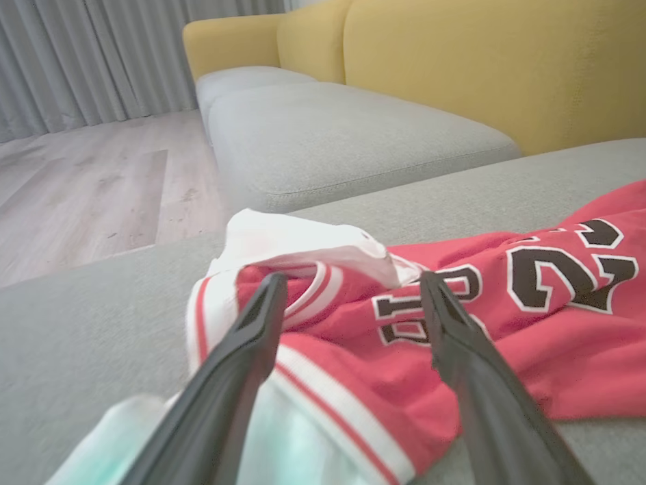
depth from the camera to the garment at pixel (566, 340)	14.6 cm.
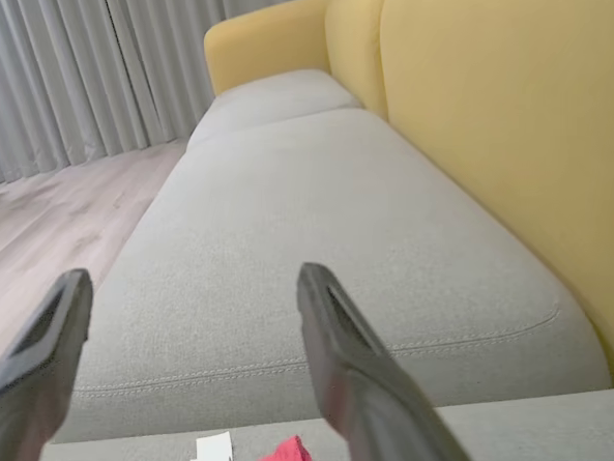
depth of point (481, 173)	79.4 cm.
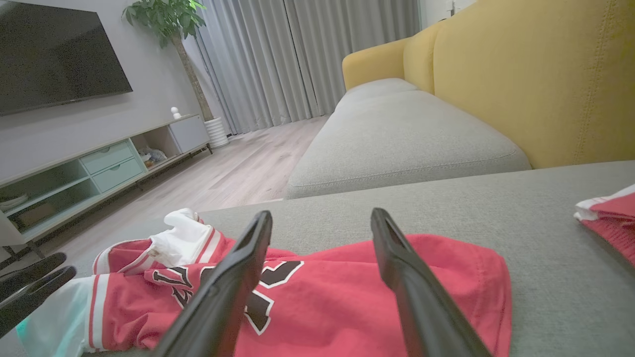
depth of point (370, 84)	218.5 cm.
